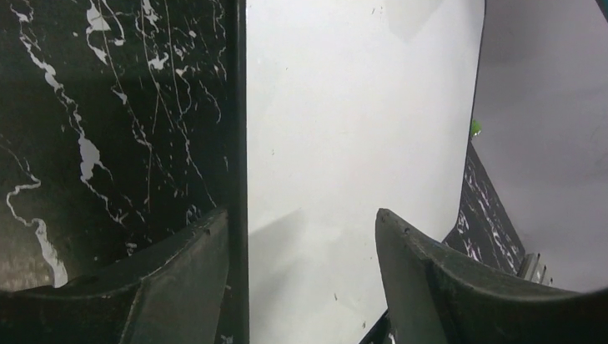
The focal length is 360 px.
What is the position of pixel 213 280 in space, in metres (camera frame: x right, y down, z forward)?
(-0.030, 0.036, 0.119)

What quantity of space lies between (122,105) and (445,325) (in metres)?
0.246

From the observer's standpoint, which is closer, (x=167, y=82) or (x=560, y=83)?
(x=167, y=82)

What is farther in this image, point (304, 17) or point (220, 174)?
point (220, 174)

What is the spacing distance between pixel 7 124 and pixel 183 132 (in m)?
0.105

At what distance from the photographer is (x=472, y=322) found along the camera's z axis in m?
0.061

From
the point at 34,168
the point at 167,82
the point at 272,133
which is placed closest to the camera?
the point at 272,133

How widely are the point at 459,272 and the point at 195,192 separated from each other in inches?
8.46

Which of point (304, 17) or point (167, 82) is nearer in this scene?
point (304, 17)

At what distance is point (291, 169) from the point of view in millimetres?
174

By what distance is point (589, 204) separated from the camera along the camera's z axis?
0.683 metres

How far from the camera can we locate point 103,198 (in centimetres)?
21.8

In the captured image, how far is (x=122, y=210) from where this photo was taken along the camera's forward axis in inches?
8.74

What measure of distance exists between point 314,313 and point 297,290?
2.7 centimetres

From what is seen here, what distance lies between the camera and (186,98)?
11.36 inches

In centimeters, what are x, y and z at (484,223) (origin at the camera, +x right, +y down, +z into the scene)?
(31.8, 9.1, 62.9)

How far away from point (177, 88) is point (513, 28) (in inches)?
27.44

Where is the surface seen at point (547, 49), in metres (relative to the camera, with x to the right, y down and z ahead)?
(0.465, -0.233, 0.674)

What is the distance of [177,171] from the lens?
0.258 meters

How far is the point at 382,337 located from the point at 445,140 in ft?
0.665

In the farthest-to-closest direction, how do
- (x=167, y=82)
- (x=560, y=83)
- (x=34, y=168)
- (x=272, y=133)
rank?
(x=560, y=83)
(x=167, y=82)
(x=34, y=168)
(x=272, y=133)

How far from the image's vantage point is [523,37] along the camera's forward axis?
2.276 feet

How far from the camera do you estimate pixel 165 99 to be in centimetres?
27.5
